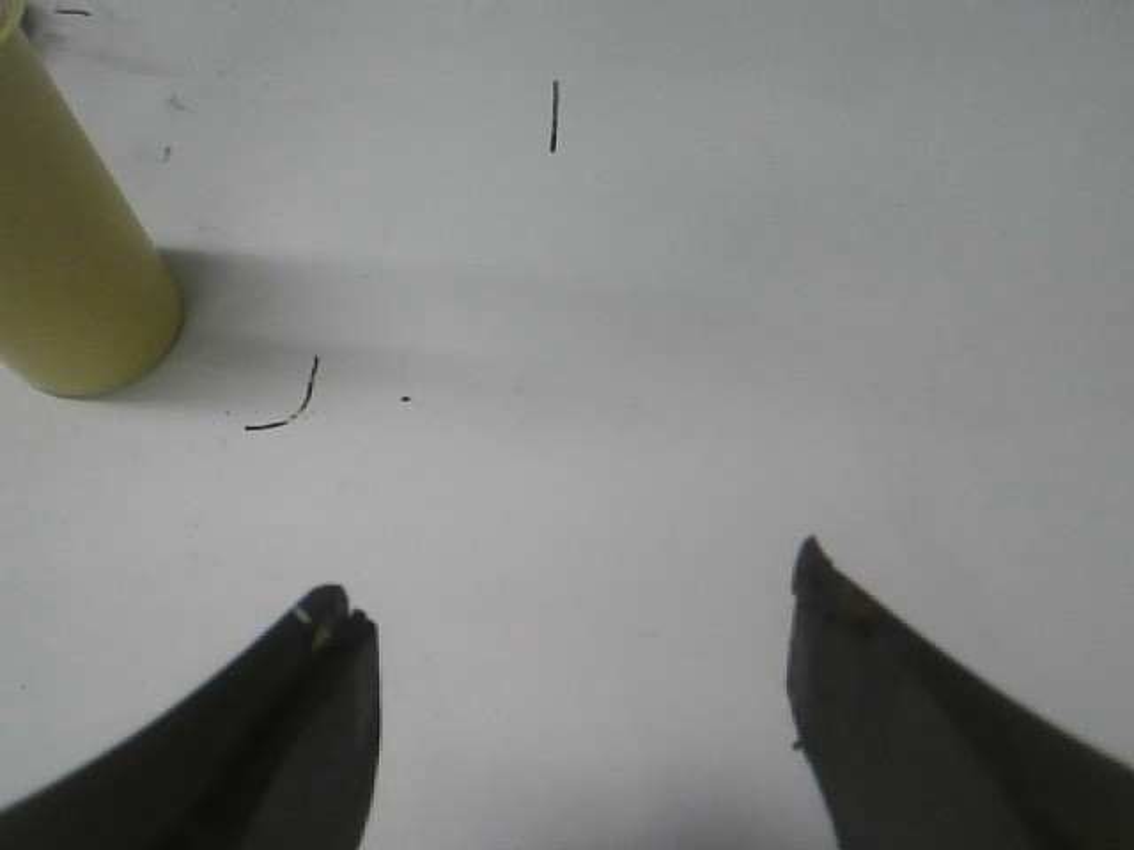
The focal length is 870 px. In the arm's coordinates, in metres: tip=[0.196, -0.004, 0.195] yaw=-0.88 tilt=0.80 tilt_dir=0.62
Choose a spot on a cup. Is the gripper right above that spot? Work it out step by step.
Cup: at (93, 310)
Going straight down, the gripper lands at: (545, 745)
Offset right in the picture ≈ -0.142 m
Offset up in the picture ≈ 0.124 m
Picture right, in the arm's axes = (cos(yaw), sin(yaw)) = (cos(-0.88), sin(-0.88)) = (0.637, -0.771)
Picture up, in the arm's axes = (-sin(yaw), cos(yaw)) = (0.771, 0.637)
Move = offset right × picture right + offset up × picture up = -0.142 × (0.637, -0.771) + 0.124 × (0.771, 0.637) = (0.005, 0.188) m
Target = tip + move = (0.196, -0.004) + (0.005, 0.188) = (0.201, 0.184) m
Length of the move = √(0.005² + 0.188²) = 0.188 m
Lined up (within 0.02 m)? 0.188 ≥ 0.02, so no
